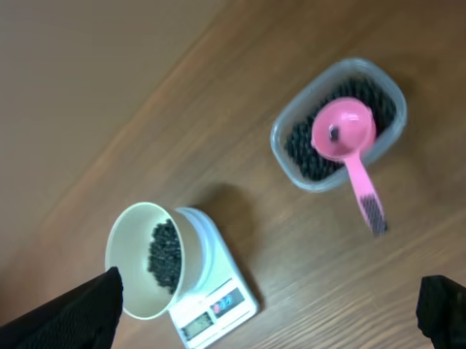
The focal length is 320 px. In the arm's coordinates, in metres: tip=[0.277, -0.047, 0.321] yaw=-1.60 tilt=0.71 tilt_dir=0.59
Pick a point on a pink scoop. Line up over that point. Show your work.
Pink scoop: pixel (344, 126)
Going straight down, the gripper lands at: (398, 234)
Error right in the picture ≈ -0.051 m
Error up in the picture ≈ 0.132 m
Picture right, in the arm's axes = (cos(yaw), sin(yaw)) = (cos(-1.60), sin(-1.60)) = (-0.029, -1.000)
Picture up, in the arm's axes = (-sin(yaw), cos(yaw)) = (1.000, -0.029)
Move = error right × picture right + error up × picture up = -0.051 × (-0.029, -1.000) + 0.132 × (1.000, -0.029) = (0.133, 0.047) m
Goal = tip + move = (0.277, -0.047) + (0.133, 0.047) = (0.410, 0.000) m
Distance to move = √(0.133² + 0.047²) = 0.141 m
Already lined up (within 0.02 m)? 0.141 ≥ 0.02, so no
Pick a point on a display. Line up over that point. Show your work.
Display: pixel (232, 300)
Going straight down, the gripper lands at: (398, 234)
Error right in the picture ≈ -0.236 m
Error up in the picture ≈ -0.103 m
Picture right, in the arm's axes = (cos(yaw), sin(yaw)) = (cos(-1.60), sin(-1.60)) = (-0.029, -1.000)
Picture up, in the arm's axes = (-sin(yaw), cos(yaw)) = (1.000, -0.029)
Move = error right × picture right + error up × picture up = -0.236 × (-0.029, -1.000) + (-0.103) × (1.000, -0.029) = (-0.096, 0.239) m
Goal = tip + move = (0.277, -0.047) + (-0.096, 0.239) = (0.181, 0.192) m
Distance to move = √((-0.096)² + 0.239²) = 0.258 m
Already lined up (within 0.02 m)? 0.258 ≥ 0.02, so no
